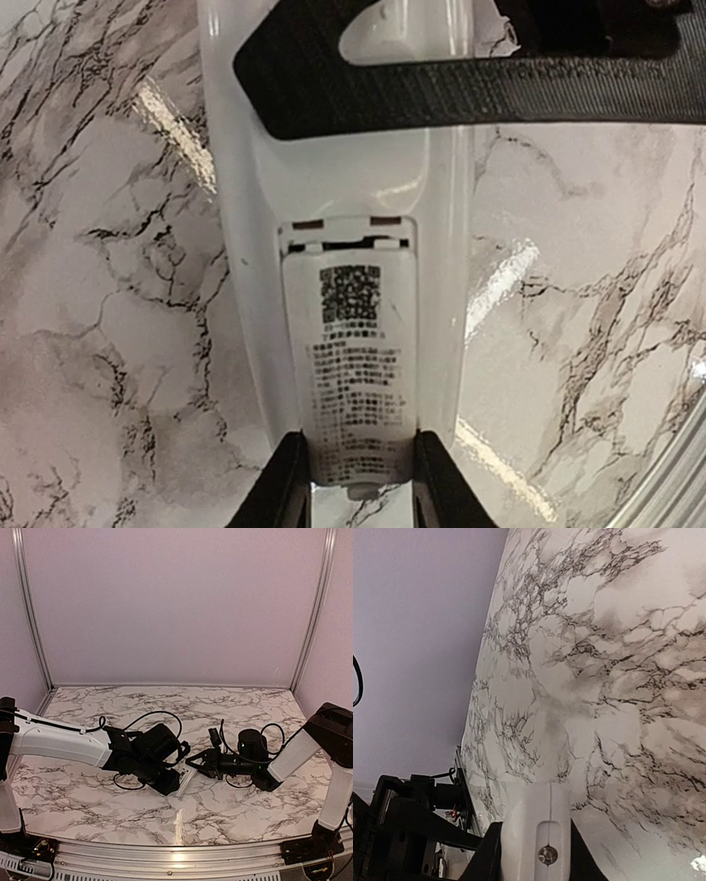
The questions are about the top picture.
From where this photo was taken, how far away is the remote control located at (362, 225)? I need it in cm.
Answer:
7.5 cm.
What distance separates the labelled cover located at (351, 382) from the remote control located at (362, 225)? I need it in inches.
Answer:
1.2 in.
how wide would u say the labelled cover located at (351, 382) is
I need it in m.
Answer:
0.023 m.
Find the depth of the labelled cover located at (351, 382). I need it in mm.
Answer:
82 mm.
